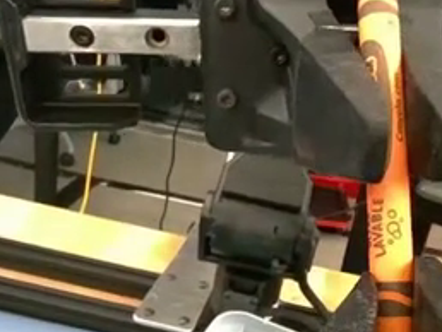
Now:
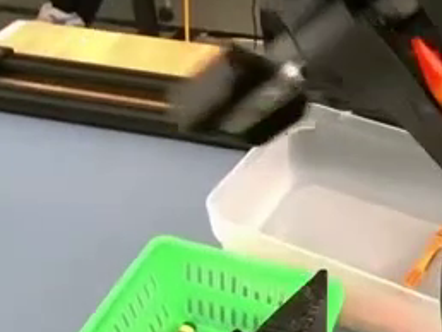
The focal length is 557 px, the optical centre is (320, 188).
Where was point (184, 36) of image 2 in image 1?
[85, 187]
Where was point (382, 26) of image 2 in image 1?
hidden
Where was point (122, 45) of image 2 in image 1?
[37, 217]
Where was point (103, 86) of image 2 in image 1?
[13, 264]
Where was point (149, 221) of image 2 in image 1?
out of view
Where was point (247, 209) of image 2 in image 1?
out of view
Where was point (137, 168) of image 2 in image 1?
out of view
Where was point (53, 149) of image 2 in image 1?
out of view
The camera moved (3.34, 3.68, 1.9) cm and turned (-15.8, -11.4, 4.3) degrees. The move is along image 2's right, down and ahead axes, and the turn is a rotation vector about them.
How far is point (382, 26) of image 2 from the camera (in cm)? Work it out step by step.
Same point in image 1: hidden, so can't triangulate
Depth ≈ 17.6 cm
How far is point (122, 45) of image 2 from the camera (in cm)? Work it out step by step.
Same point in image 1: (37, 217)
Lens distortion: small
Without the rotation = (37, 217) rotated by (15.8, 11.4, -4.3) degrees = (159, 81)
Shift in x = 159 − 122 = 37 px
Pixels from centre = 159 − 320 = -161 px
Depth = (focal length × move right − pixels from centre × move ahead) ÷ shift = (557 × 3.34 − (-161) × 1.9) ÷ 37 = (1860.38 − (-305.9)) ÷ 37 = 2166.28 ÷ 37 = 58.5 cm
